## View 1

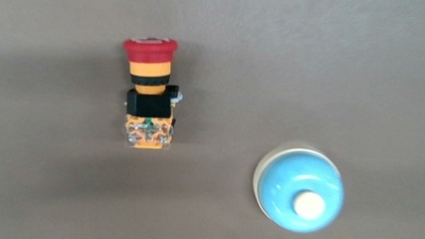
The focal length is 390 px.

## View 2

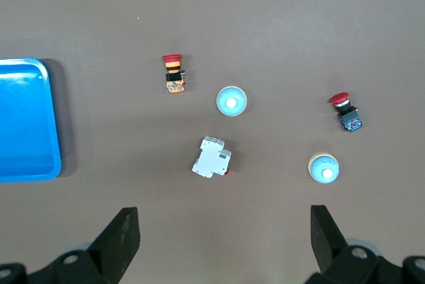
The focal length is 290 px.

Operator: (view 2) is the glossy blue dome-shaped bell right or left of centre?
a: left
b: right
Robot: b
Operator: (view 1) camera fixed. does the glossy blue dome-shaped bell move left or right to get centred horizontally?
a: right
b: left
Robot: b
